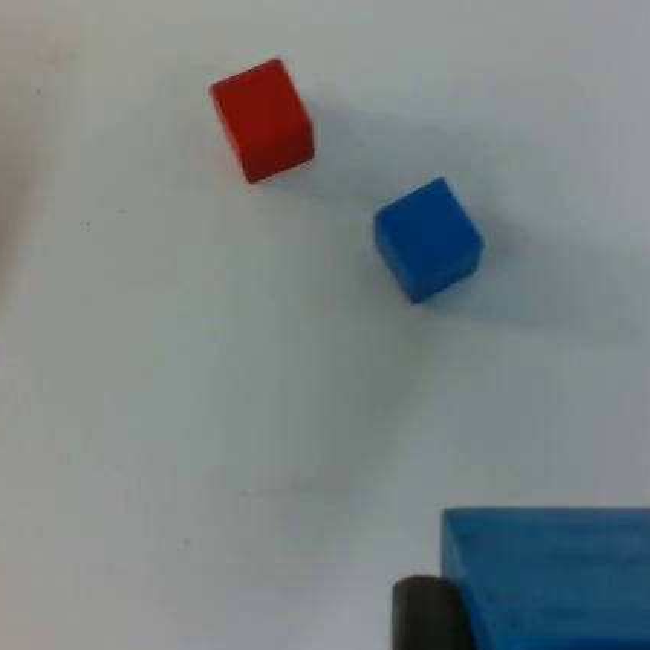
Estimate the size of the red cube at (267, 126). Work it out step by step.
Real size ≈ 3.8 cm
Endpoints: (245, 72), (285, 168)
Size in pixels = √((285 − 245)² + (168 − 72)²) = 104 px
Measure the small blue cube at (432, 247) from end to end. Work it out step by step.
Real size ≈ 3.7 cm
Endpoints: (404, 196), (452, 283)
Size in pixels = √((452 − 404)² + (283 − 196)²) = 99 px
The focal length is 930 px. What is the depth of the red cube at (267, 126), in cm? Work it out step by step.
Distance = focal length × real size ÷ size in pixels = 930 × 3.8 ÷ 104 = 34.0 cm
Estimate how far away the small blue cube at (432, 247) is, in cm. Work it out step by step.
Distance = focal length × real size ÷ size in pixels = 930 × 3.7 ÷ 99 = 34.8 cm
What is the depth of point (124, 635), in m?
0.33
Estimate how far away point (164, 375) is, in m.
0.35
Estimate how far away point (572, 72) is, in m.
0.38
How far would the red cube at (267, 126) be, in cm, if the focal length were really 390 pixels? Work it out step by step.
Distance = focal length × real size ÷ size in pixels = 390 × 3.8 ÷ 104 = 14.2 cm
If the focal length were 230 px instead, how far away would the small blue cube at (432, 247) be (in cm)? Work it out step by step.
Distance = focal length × real size ÷ size in pixels = 230 × 3.7 ÷ 99 = 8.6 cm
